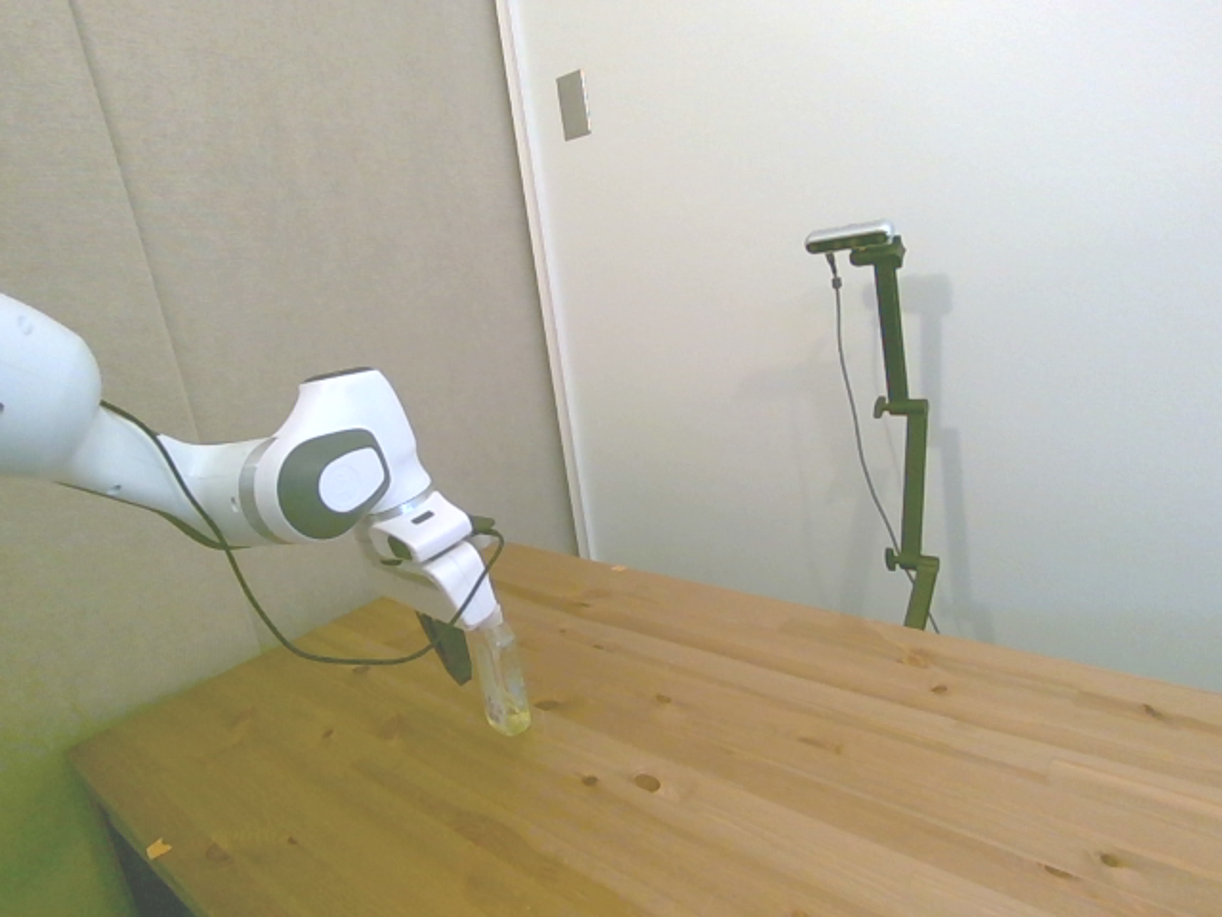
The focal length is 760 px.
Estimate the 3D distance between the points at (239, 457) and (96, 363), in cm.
16.7
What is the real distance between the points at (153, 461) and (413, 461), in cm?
21.1
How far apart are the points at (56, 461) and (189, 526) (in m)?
0.196
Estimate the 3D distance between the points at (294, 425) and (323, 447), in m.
0.043
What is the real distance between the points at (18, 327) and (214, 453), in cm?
23.8
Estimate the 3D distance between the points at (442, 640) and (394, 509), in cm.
16.5
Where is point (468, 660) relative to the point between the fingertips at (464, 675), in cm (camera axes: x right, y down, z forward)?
0.6, -1.9, -1.1
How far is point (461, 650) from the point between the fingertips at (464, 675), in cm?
3.8
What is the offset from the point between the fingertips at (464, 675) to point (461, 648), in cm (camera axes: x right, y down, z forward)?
0.0, -3.4, -2.2
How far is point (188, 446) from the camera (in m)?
0.655
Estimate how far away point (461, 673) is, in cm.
79.9
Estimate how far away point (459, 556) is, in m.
0.696
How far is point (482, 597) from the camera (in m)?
0.704
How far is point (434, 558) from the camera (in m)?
0.691
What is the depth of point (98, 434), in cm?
56.4
